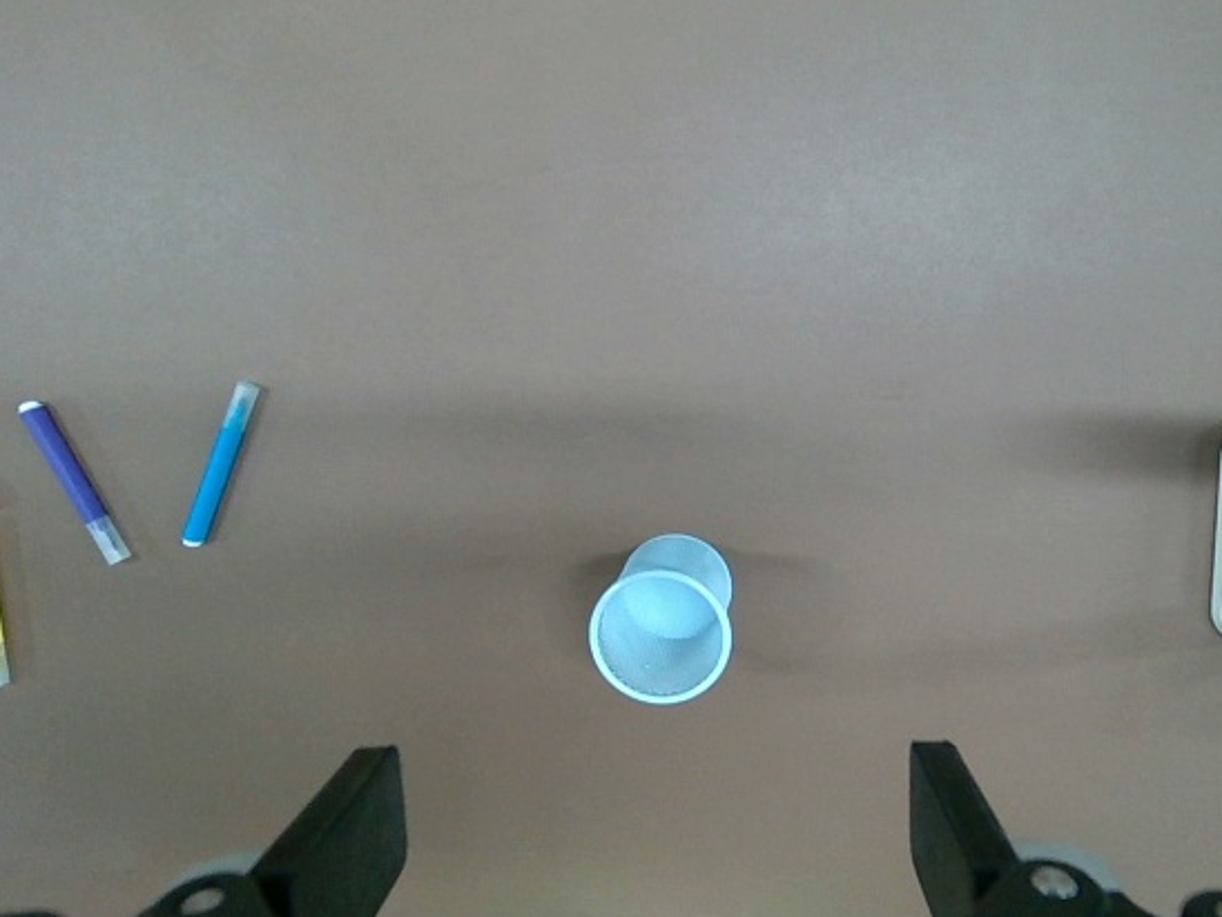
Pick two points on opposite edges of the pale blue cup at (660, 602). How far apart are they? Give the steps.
Actual span ≈ 11.8 cm
Edges: (660, 536), (660, 703)
Span in pixels = 703 - 536 = 167 px
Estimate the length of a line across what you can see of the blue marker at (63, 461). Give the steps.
Actual span ≈ 13.1 cm
Edges: (29, 402), (122, 560)
Span in pixels = sqrt((122 - 29)^2 + (560 - 402)^2) = 183 px
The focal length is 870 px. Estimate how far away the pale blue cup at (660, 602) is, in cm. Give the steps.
Distance = focal length * actual span / span in pixels = 870 * 11.8 / 167 = 61.5 cm
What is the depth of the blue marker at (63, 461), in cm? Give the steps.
Distance = focal length * actual span / span in pixels = 870 * 13.1 / 183 = 62.3 cm
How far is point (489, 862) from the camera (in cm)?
68.9
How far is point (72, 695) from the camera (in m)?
0.679
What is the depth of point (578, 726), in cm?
66.4
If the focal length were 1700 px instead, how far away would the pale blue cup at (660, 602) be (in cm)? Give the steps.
Distance = focal length * actual span / span in pixels = 1700 * 11.8 / 167 = 120.1 cm
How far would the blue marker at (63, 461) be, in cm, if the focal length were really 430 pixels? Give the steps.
Distance = focal length * actual span / span in pixels = 430 * 13.1 / 183 = 30.8 cm
